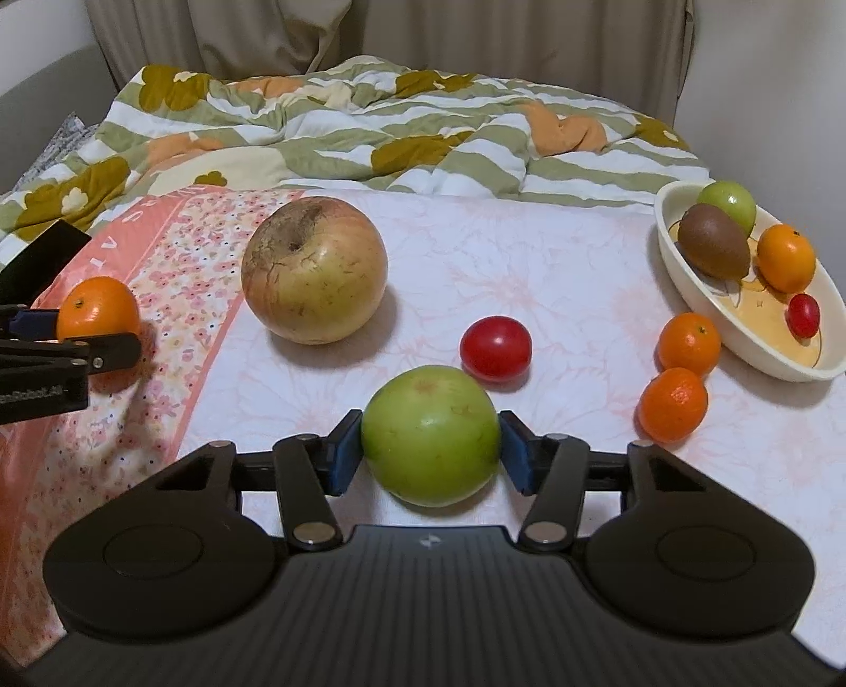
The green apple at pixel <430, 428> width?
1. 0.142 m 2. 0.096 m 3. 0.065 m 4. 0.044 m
4
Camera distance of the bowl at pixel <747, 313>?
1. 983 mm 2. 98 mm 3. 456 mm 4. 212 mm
4
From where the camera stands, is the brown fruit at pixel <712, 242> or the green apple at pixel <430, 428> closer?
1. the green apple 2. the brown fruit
1
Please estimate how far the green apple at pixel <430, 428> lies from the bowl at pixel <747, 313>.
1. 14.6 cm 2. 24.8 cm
2
